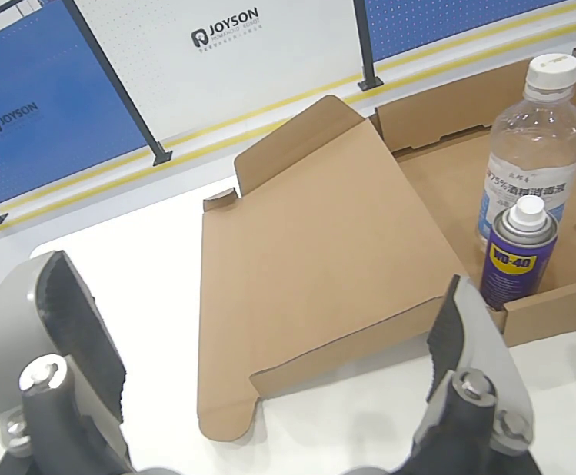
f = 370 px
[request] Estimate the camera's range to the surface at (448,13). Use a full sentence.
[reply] The range from the camera to the surface at (448,13) is 226.7 cm.
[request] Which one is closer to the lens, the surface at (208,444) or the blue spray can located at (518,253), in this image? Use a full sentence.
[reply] In this photo, of the surface at (208,444) and the blue spray can located at (518,253), the one closer to the camera is the blue spray can located at (518,253).
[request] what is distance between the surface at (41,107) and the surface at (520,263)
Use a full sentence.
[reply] The distance of the surface at (41,107) from the surface at (520,263) is about 274.4 cm.
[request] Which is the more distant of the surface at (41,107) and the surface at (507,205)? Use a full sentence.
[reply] Of the surface at (41,107) and the surface at (507,205), the one with the larger depth is the surface at (41,107).
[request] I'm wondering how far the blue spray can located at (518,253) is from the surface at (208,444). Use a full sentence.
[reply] Taking depth into account, the surface at (208,444) and the blue spray can located at (518,253) are 30.0 cm apart.
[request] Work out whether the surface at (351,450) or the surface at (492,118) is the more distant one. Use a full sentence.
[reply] Between the surface at (351,450) and the surface at (492,118), the more distant from the lens is the surface at (492,118).
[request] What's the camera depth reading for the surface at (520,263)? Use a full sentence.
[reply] The range from the camera to the surface at (520,263) is 28.1 cm.
